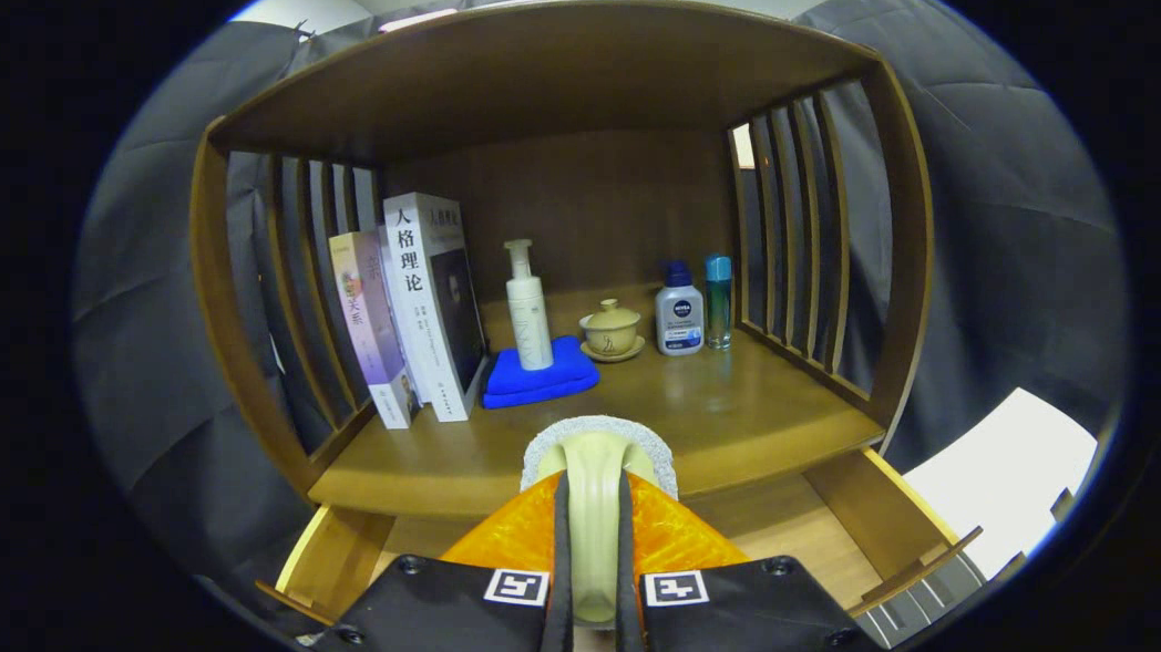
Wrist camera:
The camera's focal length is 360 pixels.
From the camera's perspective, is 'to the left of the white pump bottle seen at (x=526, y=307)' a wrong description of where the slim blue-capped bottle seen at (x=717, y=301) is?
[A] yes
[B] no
A

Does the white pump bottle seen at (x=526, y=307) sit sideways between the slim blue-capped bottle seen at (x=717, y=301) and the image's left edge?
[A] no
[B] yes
B

